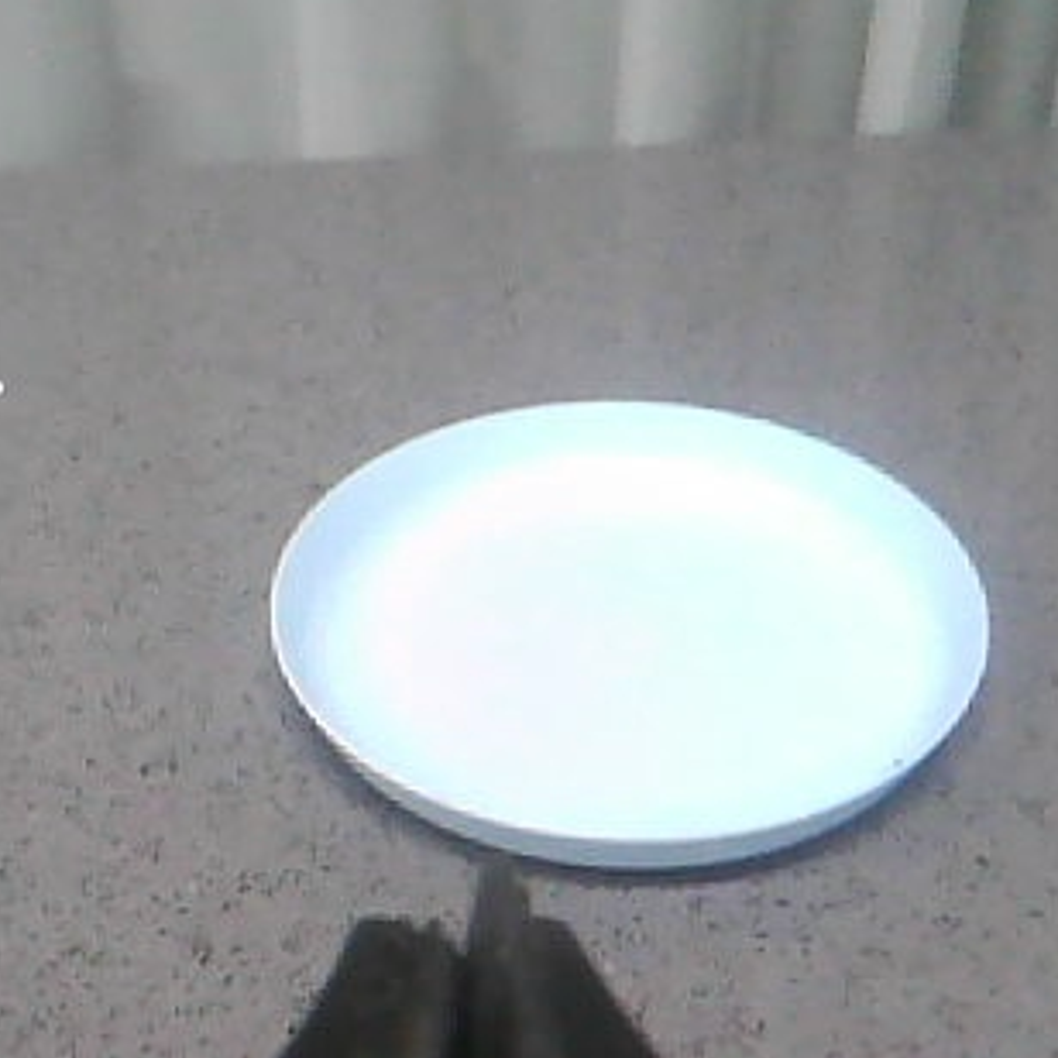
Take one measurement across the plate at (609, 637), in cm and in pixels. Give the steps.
Actual span ~ 18.0 cm
Edge pixels: (273, 635), (987, 635)
Span in the image = 987 - 273 = 714 px
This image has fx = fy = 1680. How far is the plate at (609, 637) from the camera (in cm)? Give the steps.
Depth = focal length * actual span / span in the image = 1680 * 18.0 / 714 = 42.4 cm
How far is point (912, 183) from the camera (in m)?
0.671
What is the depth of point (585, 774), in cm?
41.2
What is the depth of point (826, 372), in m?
0.560
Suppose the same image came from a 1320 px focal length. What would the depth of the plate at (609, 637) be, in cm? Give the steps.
Depth = focal length * actual span / span in the image = 1320 * 18.0 / 714 = 33.3 cm
